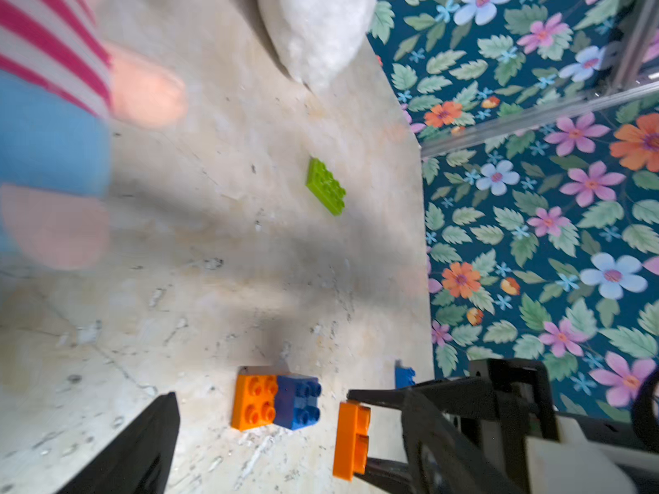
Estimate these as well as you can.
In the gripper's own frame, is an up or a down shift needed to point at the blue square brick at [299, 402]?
down
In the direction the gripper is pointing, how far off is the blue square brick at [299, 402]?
73 millimetres
